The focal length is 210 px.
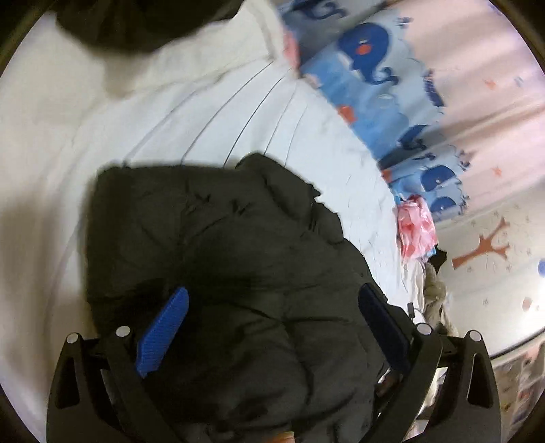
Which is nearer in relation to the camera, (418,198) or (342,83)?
(342,83)

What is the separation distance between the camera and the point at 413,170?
86.0 centimetres

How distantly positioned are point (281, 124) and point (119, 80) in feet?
1.177

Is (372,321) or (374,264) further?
(374,264)

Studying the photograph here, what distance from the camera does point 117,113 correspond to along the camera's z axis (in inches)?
5.47

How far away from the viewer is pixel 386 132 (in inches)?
33.82

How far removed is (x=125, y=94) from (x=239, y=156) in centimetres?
19.4

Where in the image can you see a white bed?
(238, 112)

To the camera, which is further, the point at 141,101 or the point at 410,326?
the point at 141,101

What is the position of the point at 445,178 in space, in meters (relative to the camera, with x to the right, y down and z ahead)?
(0.934, -0.271, 0.837)

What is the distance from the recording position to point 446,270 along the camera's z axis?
4.270 feet

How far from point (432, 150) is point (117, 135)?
1212 mm

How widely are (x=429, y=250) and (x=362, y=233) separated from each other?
27.49 inches

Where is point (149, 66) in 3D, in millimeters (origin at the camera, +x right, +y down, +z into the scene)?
(-162, -212, 180)

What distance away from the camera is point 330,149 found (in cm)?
59.7

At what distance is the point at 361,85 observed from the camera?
67.2 cm

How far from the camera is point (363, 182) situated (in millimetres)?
712

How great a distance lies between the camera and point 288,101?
1.609 ft
